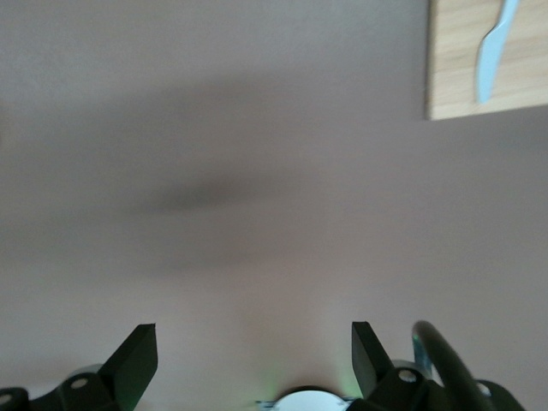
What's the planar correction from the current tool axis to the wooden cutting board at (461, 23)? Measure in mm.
Move 213 mm right and 234 mm up.

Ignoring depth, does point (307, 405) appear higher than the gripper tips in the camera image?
No.

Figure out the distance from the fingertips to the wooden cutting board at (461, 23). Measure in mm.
384 mm in a straight line.

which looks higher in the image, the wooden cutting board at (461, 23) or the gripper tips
The wooden cutting board at (461, 23) is higher in the image.

